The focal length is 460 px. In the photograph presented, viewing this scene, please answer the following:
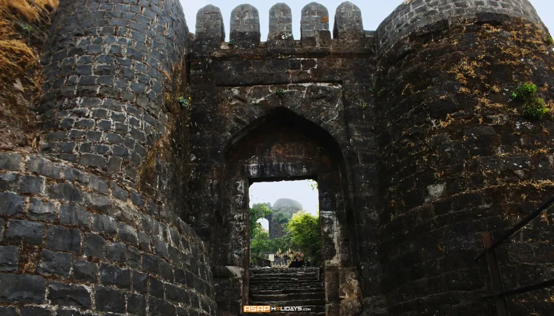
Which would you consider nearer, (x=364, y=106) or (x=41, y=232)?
(x=41, y=232)

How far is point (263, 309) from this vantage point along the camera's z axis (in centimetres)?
713

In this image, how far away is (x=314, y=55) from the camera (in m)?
8.70

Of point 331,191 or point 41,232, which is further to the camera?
point 331,191

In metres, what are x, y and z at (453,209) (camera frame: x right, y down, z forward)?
(2.31, 0.67, 5.99)

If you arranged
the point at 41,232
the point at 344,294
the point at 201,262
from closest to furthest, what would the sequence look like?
the point at 41,232 → the point at 201,262 → the point at 344,294

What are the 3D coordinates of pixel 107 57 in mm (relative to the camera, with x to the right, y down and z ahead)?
(-2499, -1472, 6750)

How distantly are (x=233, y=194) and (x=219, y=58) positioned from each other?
2.62 meters

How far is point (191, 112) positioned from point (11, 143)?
3.12m

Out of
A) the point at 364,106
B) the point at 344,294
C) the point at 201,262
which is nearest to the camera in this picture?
the point at 201,262

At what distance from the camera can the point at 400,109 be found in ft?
24.0

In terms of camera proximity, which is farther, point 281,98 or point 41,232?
point 281,98

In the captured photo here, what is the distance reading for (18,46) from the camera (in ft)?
21.3

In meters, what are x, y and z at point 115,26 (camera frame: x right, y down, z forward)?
(-2.48, -2.01, 7.03)

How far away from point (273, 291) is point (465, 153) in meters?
4.04

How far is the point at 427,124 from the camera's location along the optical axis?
6.77 meters

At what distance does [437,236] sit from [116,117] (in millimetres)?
4606

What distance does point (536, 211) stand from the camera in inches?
138

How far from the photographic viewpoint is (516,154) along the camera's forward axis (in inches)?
238

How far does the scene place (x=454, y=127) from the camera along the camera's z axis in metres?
6.50

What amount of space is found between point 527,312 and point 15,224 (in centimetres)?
507

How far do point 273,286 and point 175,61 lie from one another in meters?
4.47

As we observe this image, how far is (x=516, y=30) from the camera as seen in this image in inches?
282
